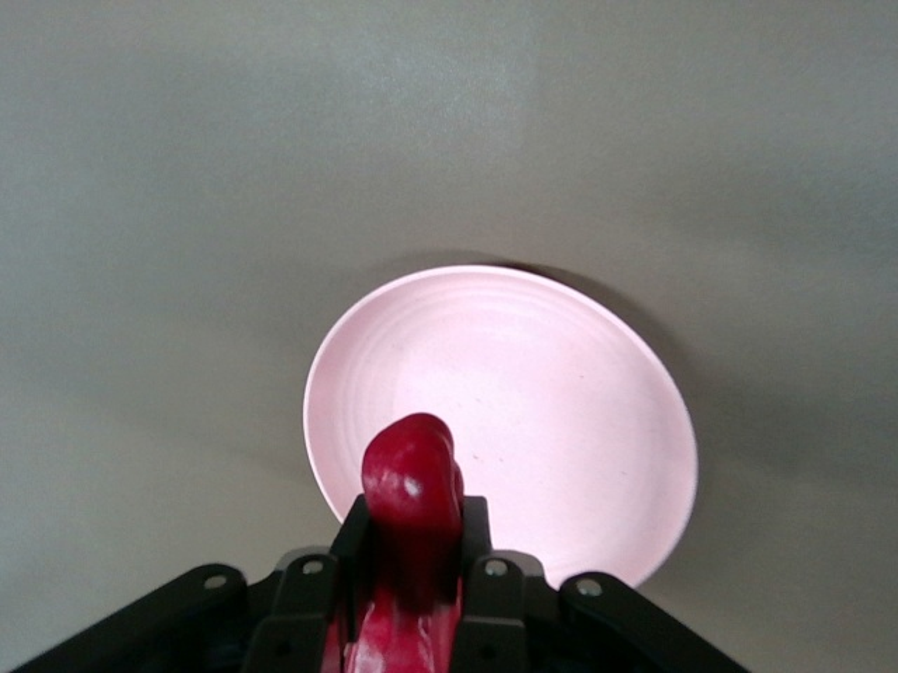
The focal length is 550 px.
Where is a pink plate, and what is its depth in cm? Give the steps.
Position in the image: (566, 414)
Edges: (315, 359), (696, 476)
Apparent size = sqrt((696 - 315)^2 + (476 - 359)^2) = 399 px
True size ≈ 19.2 cm
Depth = focal length * true size / apparent size = 550 * 19.2 / 399 = 26.5 cm
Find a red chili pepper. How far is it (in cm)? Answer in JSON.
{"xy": [413, 484], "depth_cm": 12.9}
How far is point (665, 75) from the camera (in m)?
0.216
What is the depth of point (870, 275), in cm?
21.9
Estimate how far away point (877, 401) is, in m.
0.234
